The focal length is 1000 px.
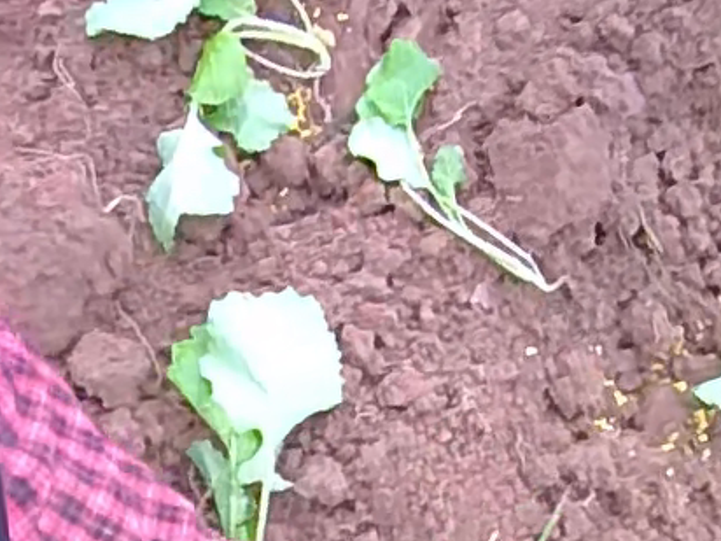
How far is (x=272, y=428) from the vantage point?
49.2 cm

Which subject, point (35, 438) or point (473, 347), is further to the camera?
point (473, 347)

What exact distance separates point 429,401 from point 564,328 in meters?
0.112

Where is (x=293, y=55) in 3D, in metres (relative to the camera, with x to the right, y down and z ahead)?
(-0.043, -0.137, 0.637)

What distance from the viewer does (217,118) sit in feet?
1.924

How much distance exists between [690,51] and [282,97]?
25.0 centimetres

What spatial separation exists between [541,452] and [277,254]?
183 mm

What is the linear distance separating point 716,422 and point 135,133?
1.245 ft

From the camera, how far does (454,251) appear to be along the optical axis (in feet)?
1.843

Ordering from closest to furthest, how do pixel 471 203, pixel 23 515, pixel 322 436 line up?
pixel 23 515 → pixel 322 436 → pixel 471 203

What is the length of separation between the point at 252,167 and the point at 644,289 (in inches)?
9.96

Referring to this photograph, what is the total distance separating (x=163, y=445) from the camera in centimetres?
50.7

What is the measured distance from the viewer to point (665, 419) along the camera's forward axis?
59.1 cm

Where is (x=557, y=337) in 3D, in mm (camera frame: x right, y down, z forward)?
(116, 39, 587)

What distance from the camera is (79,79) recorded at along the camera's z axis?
0.576 meters

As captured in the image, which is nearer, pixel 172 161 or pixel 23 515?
pixel 23 515

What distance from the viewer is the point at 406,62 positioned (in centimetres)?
60.9

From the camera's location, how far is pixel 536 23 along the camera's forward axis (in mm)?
632

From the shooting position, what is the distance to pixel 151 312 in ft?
1.762

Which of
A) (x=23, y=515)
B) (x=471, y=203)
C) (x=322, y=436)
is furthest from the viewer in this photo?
(x=471, y=203)

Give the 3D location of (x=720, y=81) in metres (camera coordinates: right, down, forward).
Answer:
(0.214, -0.113, 0.592)

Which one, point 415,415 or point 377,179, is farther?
point 377,179

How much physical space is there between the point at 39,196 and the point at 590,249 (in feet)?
1.002
